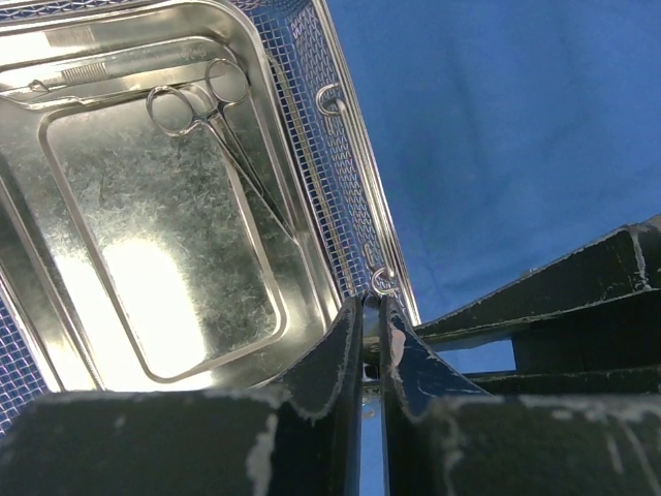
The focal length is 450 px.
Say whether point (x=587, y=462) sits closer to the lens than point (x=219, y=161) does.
yes

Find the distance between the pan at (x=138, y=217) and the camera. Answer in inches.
11.0

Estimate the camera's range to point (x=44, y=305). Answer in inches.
10.6

